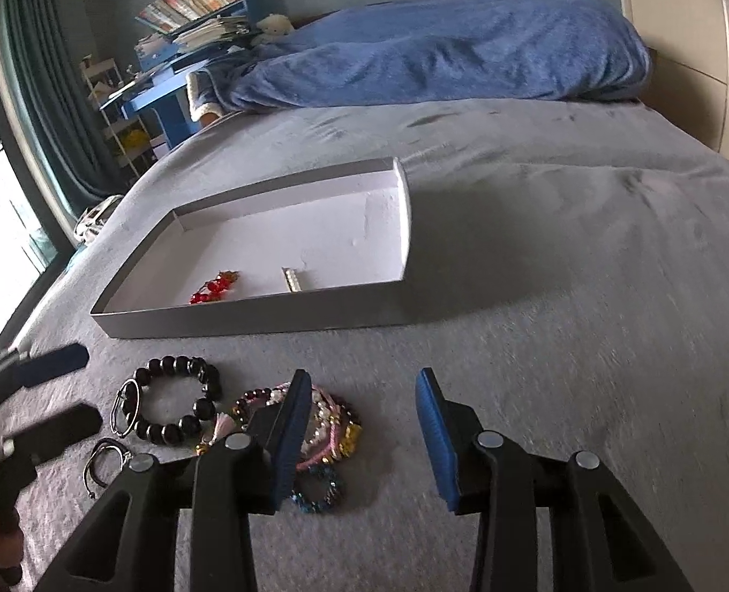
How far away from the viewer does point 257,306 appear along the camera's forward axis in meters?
0.200

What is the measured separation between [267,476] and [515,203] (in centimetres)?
30.7

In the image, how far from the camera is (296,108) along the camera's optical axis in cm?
83.2

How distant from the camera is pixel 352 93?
30.63 inches

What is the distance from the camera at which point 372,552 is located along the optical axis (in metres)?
0.113

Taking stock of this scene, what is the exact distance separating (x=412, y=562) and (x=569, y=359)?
135mm

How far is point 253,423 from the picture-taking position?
0.284 ft

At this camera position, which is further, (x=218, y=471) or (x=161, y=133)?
(x=161, y=133)

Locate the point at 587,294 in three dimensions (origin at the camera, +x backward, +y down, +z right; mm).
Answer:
(-190, -2, 154)

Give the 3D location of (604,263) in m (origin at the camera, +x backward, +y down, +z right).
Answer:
(-0.206, -0.026, 0.186)

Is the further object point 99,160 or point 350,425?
point 99,160

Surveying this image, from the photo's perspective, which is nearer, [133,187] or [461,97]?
[133,187]

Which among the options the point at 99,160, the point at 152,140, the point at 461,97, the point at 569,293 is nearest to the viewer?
the point at 569,293

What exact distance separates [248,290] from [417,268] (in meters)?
0.138

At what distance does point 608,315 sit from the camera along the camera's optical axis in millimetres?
173

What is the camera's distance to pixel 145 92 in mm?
1123

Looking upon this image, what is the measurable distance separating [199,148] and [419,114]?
0.514 metres

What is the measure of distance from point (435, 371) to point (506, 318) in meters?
0.059

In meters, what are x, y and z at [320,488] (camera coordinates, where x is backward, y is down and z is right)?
(-0.140, 0.094, -0.021)

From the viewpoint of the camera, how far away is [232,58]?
86.8 cm

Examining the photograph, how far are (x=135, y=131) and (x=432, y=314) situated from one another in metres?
2.347

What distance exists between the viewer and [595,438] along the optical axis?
12.5 cm

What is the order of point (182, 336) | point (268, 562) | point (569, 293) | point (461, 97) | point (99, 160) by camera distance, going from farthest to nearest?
point (99, 160)
point (461, 97)
point (182, 336)
point (569, 293)
point (268, 562)
